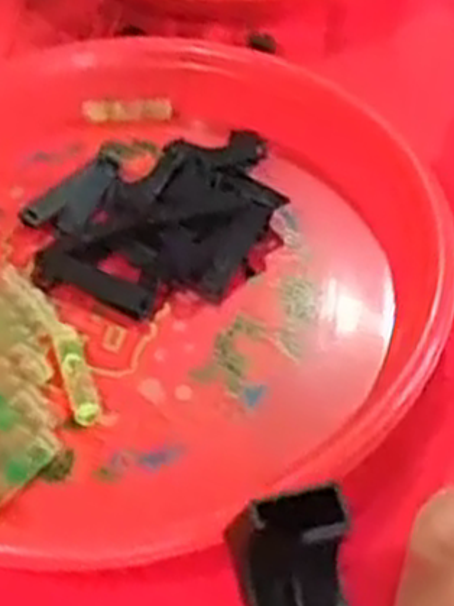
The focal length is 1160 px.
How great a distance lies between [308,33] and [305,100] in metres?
0.073

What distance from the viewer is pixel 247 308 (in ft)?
1.438

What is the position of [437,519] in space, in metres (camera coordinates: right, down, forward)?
(0.042, 0.043, 0.241)

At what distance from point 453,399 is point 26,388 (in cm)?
14.9

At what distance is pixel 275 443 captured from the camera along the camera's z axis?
391 mm

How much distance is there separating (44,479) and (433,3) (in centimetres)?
30.9

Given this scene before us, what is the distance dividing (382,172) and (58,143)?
0.147 metres

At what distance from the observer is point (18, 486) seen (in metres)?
0.394

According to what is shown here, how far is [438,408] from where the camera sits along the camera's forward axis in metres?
0.404

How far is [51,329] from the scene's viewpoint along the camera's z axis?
1.417 feet

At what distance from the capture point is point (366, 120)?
0.467 m

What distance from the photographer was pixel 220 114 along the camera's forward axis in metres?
0.507

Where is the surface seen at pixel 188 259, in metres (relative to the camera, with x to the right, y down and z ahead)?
(-0.015, -0.017, 0.447)

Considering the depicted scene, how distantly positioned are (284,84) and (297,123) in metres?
0.019

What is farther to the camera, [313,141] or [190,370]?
[313,141]

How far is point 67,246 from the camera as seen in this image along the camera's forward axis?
461 millimetres

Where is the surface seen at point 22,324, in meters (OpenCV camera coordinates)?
(-0.077, 0.008, 0.433)

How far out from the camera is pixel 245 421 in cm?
40.5

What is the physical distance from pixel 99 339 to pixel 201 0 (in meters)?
0.200
